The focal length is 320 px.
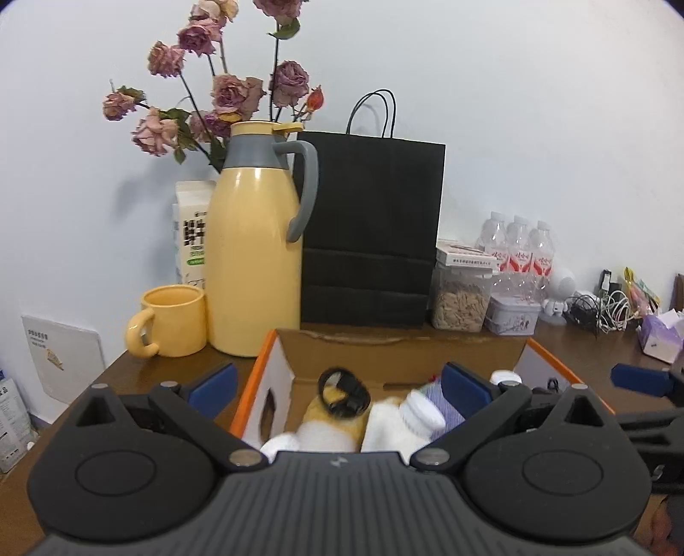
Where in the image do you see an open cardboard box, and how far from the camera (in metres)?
[398, 356], 0.362 metres

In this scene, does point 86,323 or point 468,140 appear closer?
point 468,140

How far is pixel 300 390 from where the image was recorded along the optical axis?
351mm

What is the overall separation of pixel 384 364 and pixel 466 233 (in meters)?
0.399

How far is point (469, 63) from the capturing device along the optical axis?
522 millimetres

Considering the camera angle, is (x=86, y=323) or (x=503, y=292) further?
(x=86, y=323)

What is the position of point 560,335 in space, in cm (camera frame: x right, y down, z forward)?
(47.0, 10.6, 55.8)

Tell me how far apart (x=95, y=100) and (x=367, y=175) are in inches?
28.63

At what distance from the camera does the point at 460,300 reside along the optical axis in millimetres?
537

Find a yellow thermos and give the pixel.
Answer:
[253,257]

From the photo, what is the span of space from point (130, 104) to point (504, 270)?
787 millimetres

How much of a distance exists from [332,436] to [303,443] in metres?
0.023

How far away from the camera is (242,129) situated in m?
0.363

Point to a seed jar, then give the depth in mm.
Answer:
(462, 296), 535 mm

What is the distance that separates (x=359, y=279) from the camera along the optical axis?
0.542 metres

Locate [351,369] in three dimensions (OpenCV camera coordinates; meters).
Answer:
(0.014, 0.098, 0.365)

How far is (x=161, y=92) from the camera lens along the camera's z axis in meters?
0.535

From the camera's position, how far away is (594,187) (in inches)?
23.26

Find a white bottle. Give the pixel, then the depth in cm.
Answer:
(406, 421), 22.7 cm

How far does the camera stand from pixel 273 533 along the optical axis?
38mm

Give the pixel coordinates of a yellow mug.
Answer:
(171, 321)

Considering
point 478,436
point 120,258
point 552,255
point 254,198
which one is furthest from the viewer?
point 120,258

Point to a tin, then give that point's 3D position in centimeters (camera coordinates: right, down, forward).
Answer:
[512,315], at (32.5, 5.6, 53.9)
